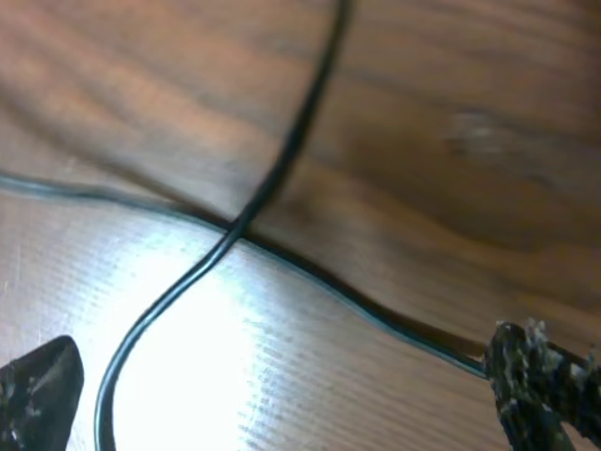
**Question:** I'd like the distance from the camera to the spot at pixel x=341, y=77. Measure in centimetres. Return JSON.
**Answer:** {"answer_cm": 13.9}

**Question:** Give me the direct distance from the spot at pixel x=36, y=335 to the spot at pixel x=249, y=373. Measure in centimetres. Return JSON.
**Answer:** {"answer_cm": 9.2}

**Question:** Camera-to-spot at pixel x=249, y=373 range? Measure in centimetres. Return JSON.
**Answer:** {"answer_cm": 15.6}

